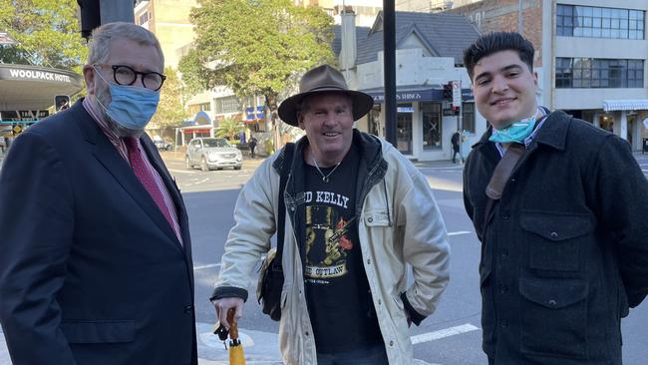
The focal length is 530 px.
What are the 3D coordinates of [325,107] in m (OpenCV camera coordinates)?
(0.01, -0.37, 2.57)

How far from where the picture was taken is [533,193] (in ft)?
6.83

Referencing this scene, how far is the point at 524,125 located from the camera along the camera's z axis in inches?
86.4

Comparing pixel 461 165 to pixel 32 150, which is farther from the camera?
pixel 461 165

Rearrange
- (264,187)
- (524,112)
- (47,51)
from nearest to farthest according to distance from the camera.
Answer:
1. (524,112)
2. (264,187)
3. (47,51)

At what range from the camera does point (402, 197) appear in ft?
8.16

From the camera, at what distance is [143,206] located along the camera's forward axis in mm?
2033

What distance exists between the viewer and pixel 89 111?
2.12 metres

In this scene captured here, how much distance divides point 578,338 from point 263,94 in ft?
93.9

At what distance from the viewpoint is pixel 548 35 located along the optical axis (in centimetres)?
3156

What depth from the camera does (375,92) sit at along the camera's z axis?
27422 mm

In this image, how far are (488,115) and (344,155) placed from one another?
712 mm

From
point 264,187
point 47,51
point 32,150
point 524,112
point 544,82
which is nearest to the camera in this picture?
point 32,150

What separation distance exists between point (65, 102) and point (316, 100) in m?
8.66

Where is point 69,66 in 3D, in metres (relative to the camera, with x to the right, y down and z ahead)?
(-11.58, -5.28, 23.89)

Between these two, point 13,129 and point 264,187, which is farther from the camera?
point 13,129

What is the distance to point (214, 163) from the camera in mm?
25531

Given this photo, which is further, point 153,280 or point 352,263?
point 352,263

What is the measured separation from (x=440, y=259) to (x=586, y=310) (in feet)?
2.27

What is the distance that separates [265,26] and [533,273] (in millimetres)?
27653

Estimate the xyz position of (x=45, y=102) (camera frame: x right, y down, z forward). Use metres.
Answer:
(-9.52, -2.74, 17.97)

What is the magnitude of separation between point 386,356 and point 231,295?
78 centimetres

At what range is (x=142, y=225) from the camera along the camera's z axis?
200cm
